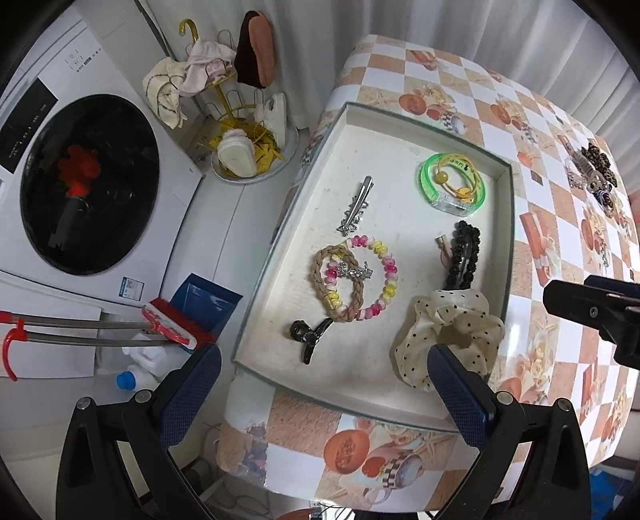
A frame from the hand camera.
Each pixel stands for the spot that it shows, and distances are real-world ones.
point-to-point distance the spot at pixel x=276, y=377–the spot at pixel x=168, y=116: 0.786 m.
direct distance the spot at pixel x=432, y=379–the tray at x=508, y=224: 0.205 m.
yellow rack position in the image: x=224, y=100
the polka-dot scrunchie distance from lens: 0.184 m.
